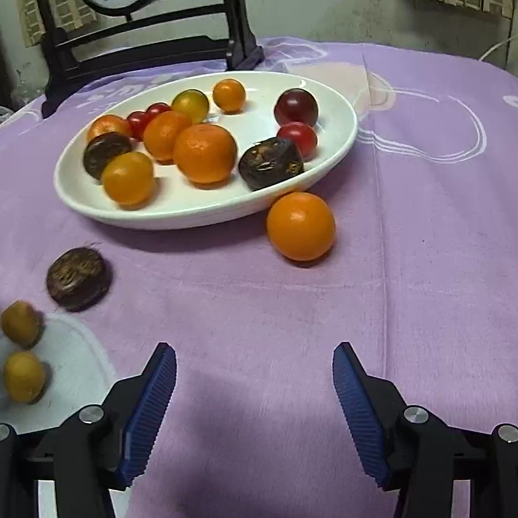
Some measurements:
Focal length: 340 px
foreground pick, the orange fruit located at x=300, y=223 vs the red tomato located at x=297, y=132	the orange fruit
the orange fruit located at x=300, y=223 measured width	4 cm
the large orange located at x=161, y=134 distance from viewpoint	25 cm
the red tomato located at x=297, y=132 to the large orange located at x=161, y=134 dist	11 cm
